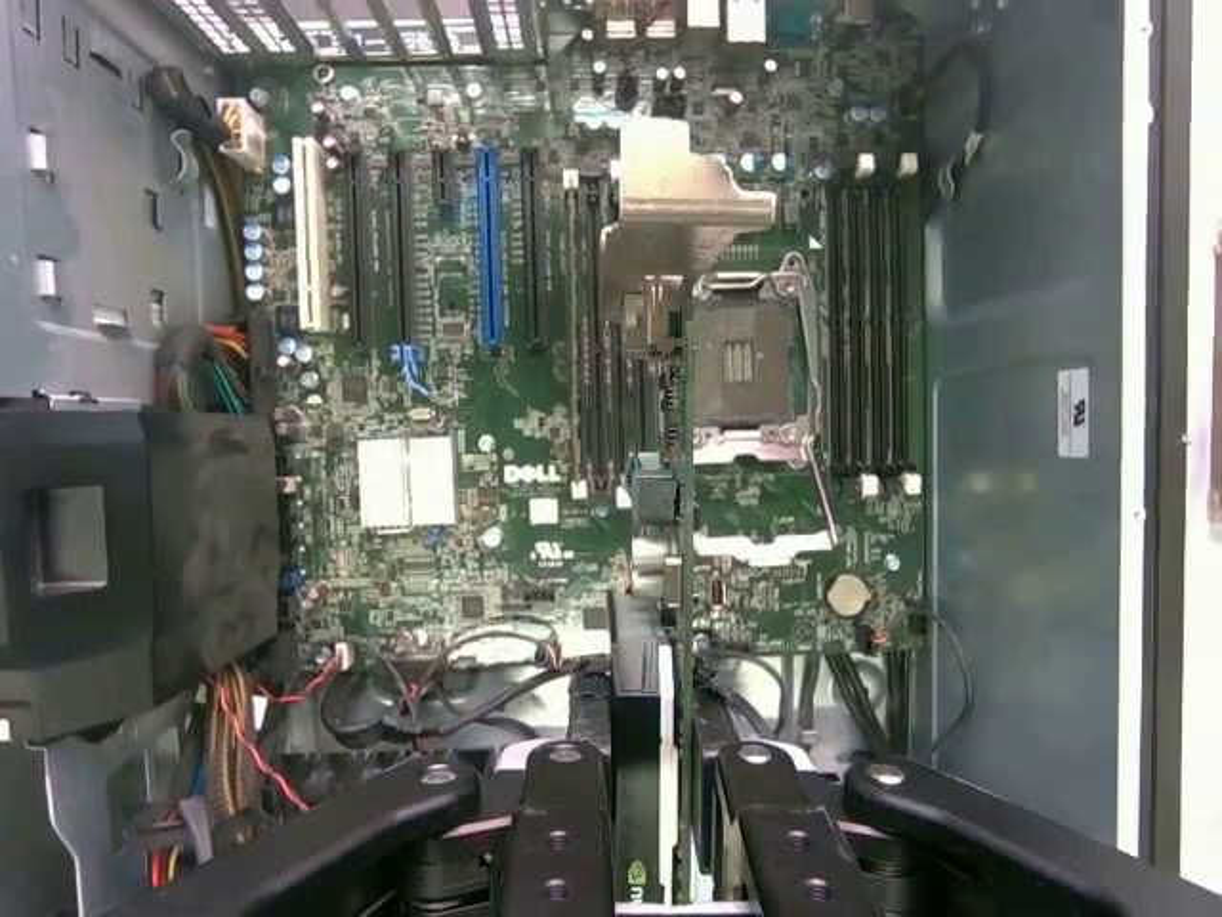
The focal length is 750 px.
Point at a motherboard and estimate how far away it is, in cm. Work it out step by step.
Position in the image: (468, 415)
Opposite edges: (275, 346), (922, 334)
Size in pixels = sqrt((922 - 275)^2 + (346 - 334)^2) = 647 px
Actual size: about 30.5 cm
Depth = focal length * actual size / size in pixels = 750 * 30.5 / 647 = 35.4 cm
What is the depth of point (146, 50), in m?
0.288
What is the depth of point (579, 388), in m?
0.356
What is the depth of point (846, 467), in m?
0.360
